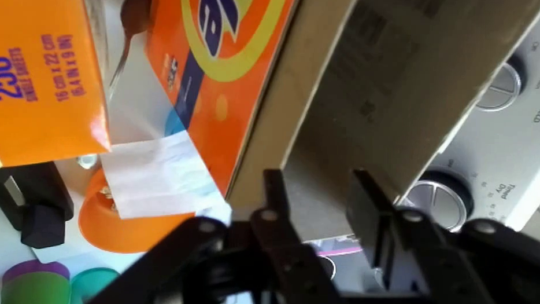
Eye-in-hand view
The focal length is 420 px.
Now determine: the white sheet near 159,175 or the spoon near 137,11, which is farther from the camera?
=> The white sheet.
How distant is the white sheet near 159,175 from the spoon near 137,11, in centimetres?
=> About 17 centimetres.
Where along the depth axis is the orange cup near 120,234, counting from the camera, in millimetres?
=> About 482 millimetres.
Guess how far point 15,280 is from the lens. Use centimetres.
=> About 48 centimetres.
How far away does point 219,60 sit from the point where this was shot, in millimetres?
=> About 208 millimetres.
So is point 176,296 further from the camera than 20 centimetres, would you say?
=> No.
